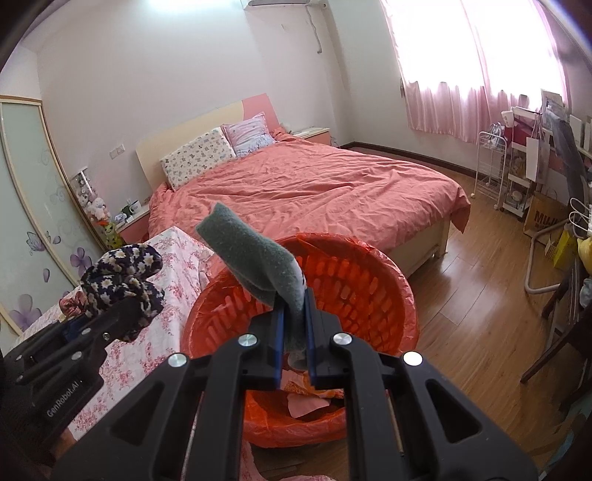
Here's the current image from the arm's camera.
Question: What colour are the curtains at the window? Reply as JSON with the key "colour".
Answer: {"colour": "pink"}

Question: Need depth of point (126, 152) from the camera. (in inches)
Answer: About 67.4 in

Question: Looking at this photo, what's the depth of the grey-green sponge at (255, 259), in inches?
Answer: About 4.3 in

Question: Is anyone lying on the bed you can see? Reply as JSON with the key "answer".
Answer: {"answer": "no"}

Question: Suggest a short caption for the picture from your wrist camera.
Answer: Gripper holding a cloth in a bedroom

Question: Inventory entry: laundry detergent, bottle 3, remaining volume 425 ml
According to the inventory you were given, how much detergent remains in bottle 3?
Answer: Bottle 3 has 425 ml of detergent remaining.

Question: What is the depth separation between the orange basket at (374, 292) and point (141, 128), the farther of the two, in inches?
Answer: About 54.8 in

